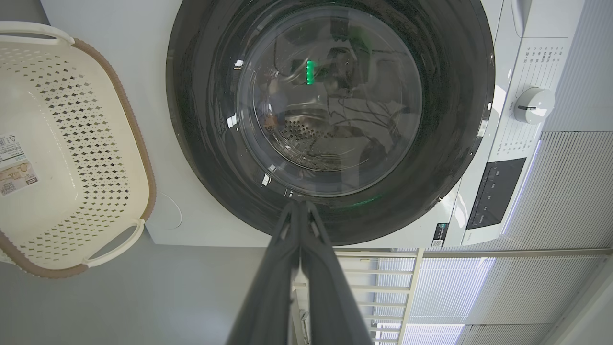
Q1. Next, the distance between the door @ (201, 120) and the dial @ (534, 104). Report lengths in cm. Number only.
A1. 48

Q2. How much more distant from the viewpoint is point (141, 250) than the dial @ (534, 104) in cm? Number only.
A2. 21

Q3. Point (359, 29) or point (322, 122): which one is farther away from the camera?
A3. point (322, 122)

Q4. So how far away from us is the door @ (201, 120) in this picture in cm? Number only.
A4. 35

